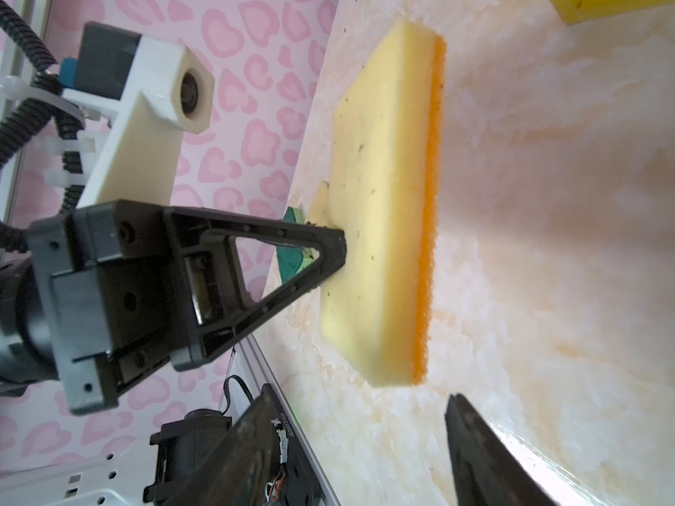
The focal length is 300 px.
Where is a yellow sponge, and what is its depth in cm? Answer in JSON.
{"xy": [387, 120], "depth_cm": 10.2}
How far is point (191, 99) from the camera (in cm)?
15.1
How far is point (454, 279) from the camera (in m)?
0.24
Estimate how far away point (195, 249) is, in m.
0.12
